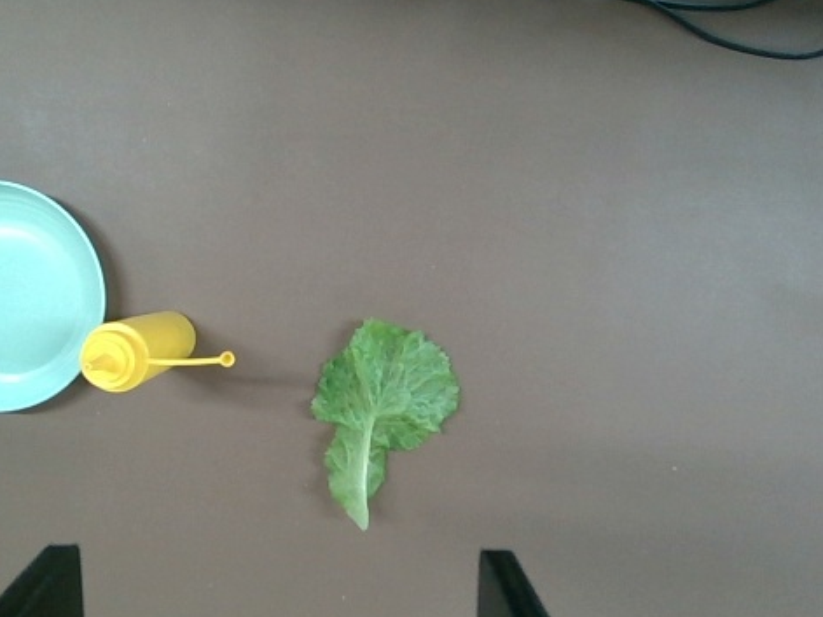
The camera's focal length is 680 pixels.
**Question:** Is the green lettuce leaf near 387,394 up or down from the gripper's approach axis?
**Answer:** Down

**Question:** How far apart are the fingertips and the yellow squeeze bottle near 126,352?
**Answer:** Approx. 31.2 centimetres

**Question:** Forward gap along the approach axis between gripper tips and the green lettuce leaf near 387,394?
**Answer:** Approx. 41.0 centimetres

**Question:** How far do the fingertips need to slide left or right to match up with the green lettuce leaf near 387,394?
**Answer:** 6.2 centimetres to the right

